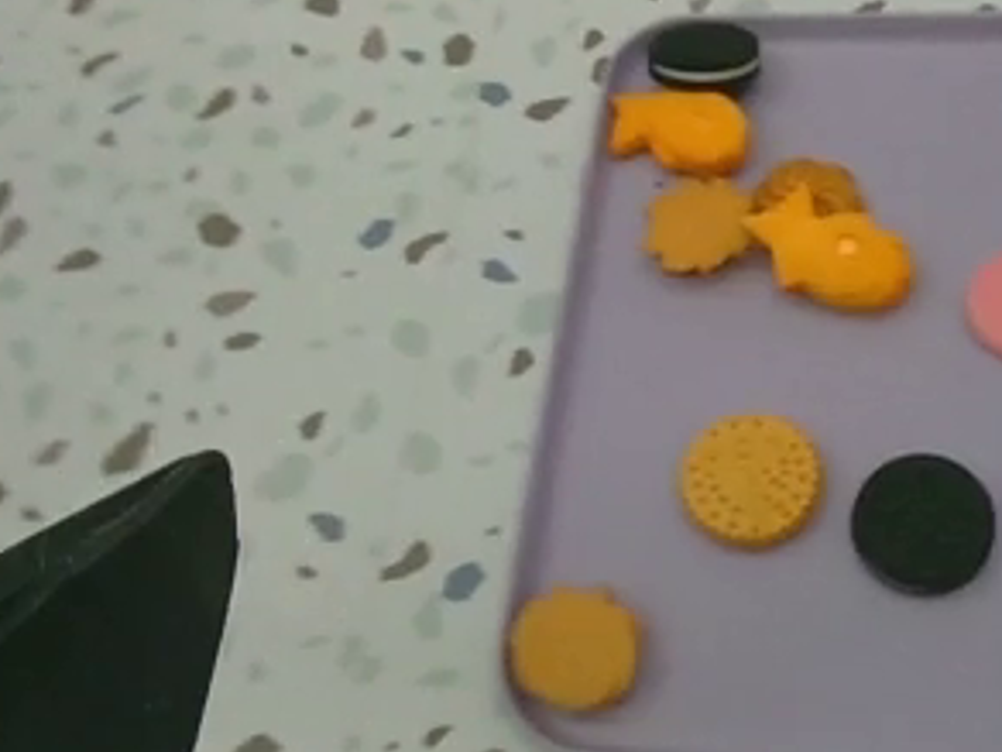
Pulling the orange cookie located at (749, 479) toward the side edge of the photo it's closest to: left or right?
right
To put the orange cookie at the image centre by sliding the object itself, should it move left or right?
left
